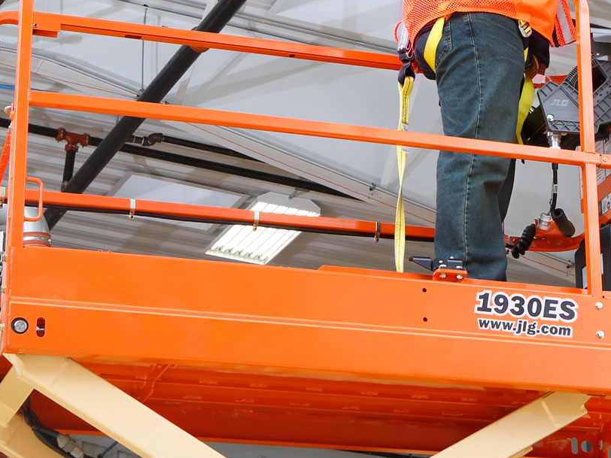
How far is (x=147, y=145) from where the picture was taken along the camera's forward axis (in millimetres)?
14861

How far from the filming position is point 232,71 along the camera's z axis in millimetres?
13206

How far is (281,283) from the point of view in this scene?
5.04m

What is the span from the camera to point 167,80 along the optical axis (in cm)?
1270

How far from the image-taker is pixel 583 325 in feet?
17.2

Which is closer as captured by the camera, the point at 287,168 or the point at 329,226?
the point at 329,226

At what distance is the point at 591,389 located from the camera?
516cm

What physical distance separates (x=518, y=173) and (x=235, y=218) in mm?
6687

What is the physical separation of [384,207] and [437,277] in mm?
8983

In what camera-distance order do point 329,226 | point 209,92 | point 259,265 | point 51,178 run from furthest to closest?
1. point 51,178
2. point 209,92
3. point 329,226
4. point 259,265

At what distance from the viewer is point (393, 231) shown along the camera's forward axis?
7.01 m

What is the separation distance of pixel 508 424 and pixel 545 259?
27.7ft

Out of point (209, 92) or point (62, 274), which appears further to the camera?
point (209, 92)

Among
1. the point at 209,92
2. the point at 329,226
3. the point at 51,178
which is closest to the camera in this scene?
the point at 329,226

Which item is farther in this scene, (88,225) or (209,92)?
(88,225)

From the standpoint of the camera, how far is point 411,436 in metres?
6.36

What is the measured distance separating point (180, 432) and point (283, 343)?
0.50 meters

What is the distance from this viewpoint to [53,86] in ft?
46.8

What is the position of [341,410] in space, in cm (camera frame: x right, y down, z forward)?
(16, 82, 604)

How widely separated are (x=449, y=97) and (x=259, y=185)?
1093 centimetres

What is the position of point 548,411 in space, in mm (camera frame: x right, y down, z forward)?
(980, 736, 5305)

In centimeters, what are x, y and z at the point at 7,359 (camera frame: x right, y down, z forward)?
(-109, 48, 496)

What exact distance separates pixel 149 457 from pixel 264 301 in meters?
0.71
